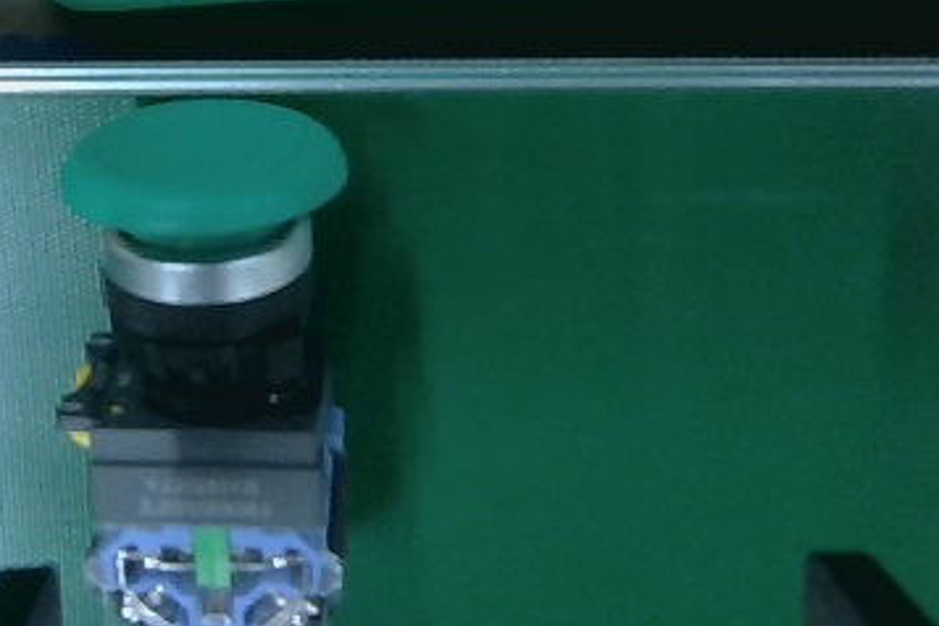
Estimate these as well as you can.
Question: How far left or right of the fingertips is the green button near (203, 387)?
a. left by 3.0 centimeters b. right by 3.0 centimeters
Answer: a.

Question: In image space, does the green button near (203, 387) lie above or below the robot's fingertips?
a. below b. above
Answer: b.

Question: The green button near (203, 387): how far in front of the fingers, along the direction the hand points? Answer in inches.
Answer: 0.4 inches.

